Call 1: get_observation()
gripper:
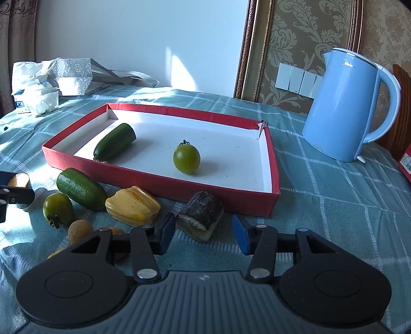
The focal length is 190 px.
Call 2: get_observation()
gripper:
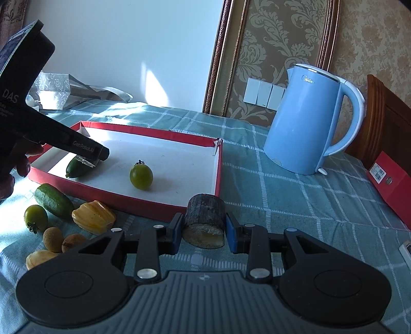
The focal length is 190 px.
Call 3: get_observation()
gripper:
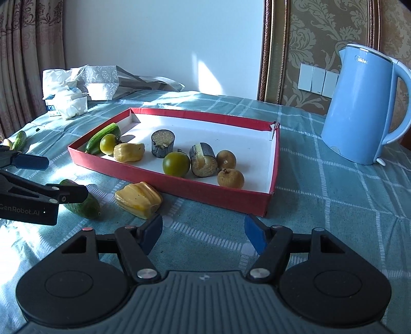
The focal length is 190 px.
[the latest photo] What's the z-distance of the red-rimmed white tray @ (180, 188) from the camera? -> 213 mm.
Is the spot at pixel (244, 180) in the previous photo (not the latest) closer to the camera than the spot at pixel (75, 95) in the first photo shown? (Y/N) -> Y.
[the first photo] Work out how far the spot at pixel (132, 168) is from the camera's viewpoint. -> 238 mm.
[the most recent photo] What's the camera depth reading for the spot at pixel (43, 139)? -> 374 mm.
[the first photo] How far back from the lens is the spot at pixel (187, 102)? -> 477 mm.
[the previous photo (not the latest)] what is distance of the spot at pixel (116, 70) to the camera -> 696 mm.
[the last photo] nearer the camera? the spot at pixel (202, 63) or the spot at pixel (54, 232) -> The spot at pixel (54, 232).
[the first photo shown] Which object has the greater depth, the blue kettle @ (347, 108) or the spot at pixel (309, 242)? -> The blue kettle @ (347, 108).
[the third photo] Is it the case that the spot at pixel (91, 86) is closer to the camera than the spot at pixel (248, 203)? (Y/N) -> N.
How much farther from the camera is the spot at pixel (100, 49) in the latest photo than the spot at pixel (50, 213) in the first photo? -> 656 mm.
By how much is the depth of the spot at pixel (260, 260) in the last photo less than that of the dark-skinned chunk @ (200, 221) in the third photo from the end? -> 89 mm.
